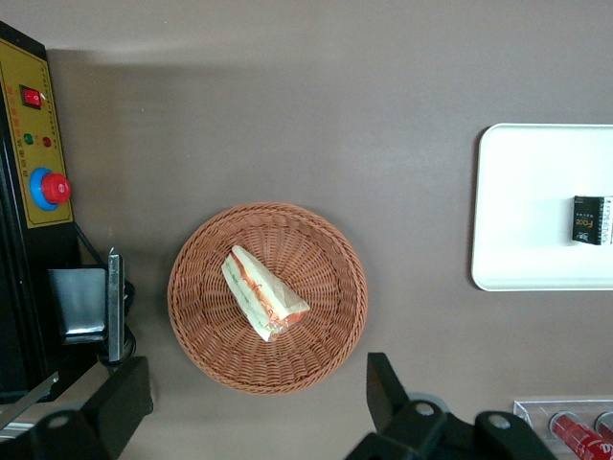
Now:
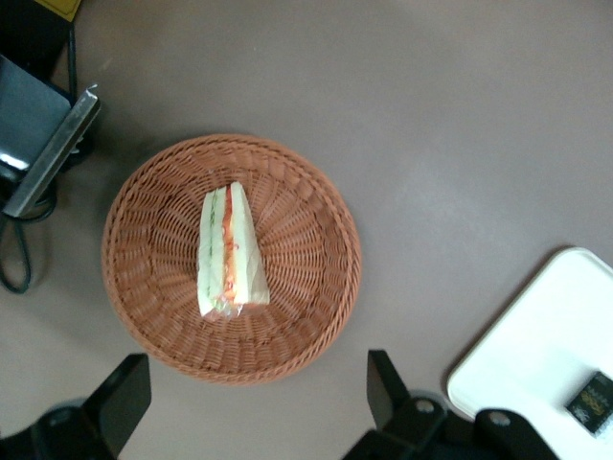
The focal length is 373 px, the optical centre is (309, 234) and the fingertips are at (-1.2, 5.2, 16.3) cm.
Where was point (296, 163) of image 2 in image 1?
[261, 208]
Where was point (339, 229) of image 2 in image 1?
[318, 229]
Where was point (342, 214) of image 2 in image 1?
[313, 219]
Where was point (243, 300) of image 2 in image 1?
[285, 315]
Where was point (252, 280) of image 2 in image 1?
[283, 299]
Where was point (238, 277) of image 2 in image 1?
[272, 303]
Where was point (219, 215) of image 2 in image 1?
[237, 273]
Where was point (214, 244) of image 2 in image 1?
[245, 293]
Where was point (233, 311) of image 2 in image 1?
[284, 326]
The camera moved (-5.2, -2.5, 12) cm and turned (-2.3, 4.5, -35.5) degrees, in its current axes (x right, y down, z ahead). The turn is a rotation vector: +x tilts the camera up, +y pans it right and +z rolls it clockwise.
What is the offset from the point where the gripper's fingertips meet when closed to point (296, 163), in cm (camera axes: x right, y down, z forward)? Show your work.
Same point in image 1: (261, 208)
Lens distortion: small
Corrected for the turn = (261, 208) rotated by (2.3, -4.5, 35.5) degrees = (261, 161)
Disparity in x = 261 - 296 = -35 px
Pixels from centre = 261 - 309 = -48 px
Depth = (focal length · move right - pixels from centre · move ahead) / disparity = (373 · (-5.2) - (-48) · 12) / (-35) = (-1939.6 - (-576)) / (-35) = -1363.6 / (-35) = 39.0 cm
Right of the camera = (x - centre x) · depth / focal length = (296 - 309) · 39.0 / 373 = -1.4 cm
Down from the camera = (y - centre y) · depth / focal length = (163 - 234) · 39.0 / 373 = -7.4 cm
From the fingertips = (right, down, depth) - fingertips = (-1.4, -7.4, 39.0) - (-1.2, 5.2, 16.3) = (-0.2, -12.6, 22.7) cm
Would closing now pinch that exact spot? no
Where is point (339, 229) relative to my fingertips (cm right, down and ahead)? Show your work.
Same point in image 1: (318, 229)
Lens distortion: small
Corrected for the turn = (318, 229) rotated by (2.3, -4.5, 35.5) degrees = (296, 212)
Disparity in x = 296 - 339 = -43 px
Pixels from centre = 296 - 309 = -13 px
Depth = (focal length · move right - pixels from centre · move ahead) / disparity = (373 · (-5.2) - (-13) · 12) / (-43) = (-1939.6 - (-156)) / (-43) = -1783.6 / (-43) = 41.5 cm
Right of the camera = (x - centre x) · depth / focal length = (339 - 309) · 41.5 / 373 = 3.3 cm
Down from the camera = (y - centre y) · depth / focal length = (229 - 234) · 41.5 / 373 = -0.6 cm
From the fingertips = (right, down, depth) - fingertips = (3.3, -0.6, 41.5) - (-1.2, 5.2, 16.3) = (4.5, -5.8, 25.2) cm
Would closing now pinch that exact spot? no
